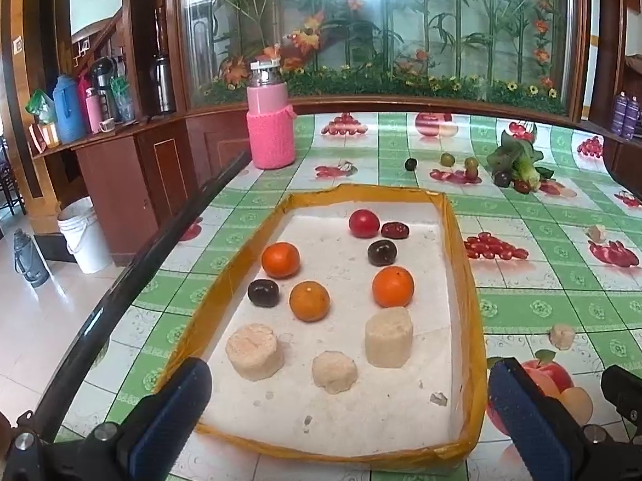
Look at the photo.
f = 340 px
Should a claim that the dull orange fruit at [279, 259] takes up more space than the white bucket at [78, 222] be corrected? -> yes
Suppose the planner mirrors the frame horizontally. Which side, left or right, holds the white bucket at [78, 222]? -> right
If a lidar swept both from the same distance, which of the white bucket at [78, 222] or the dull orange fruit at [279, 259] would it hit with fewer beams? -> the dull orange fruit
